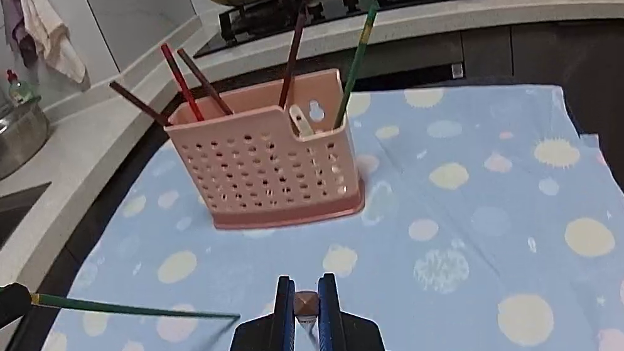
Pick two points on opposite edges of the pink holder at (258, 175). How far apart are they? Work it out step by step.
Physical size ≈ 16.1 cm
Opposite edges: (249, 86), (279, 226)
Apparent size = √((279 - 249)² + (226 - 86)²) = 143 px
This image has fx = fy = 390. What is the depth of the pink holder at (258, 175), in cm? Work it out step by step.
Distance from the camera = focal length × physical size / apparent size = 390 × 16.1 / 143 = 43.9 cm
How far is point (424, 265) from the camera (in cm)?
34.7
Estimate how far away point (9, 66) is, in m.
0.872
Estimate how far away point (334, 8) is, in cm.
93.9
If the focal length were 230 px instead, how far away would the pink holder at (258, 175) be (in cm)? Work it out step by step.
Distance from the camera = focal length × physical size / apparent size = 230 × 16.1 / 143 = 25.9 cm
